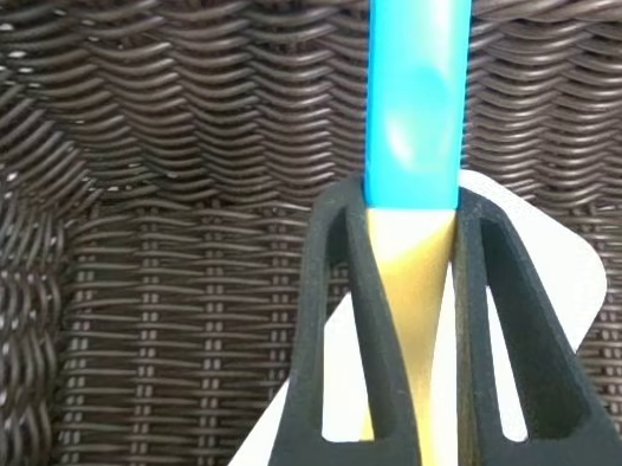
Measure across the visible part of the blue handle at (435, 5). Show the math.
Real span ≈ 1.4 cm
Endpoints: (372, 2), (470, 7)
Apparent span = √((470 − 372)² + (7 − 2)²) = 98 px
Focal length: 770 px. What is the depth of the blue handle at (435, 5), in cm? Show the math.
Distance = focal length × real span / apparent span = 770 × 1.4 / 98 = 11.0 cm
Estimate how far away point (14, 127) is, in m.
0.210
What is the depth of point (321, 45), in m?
0.187
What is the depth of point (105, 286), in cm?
25.2
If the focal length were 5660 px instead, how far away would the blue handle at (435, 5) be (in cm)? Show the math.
Distance = focal length × real span / apparent span = 5660 × 1.4 / 98 = 80.9 cm
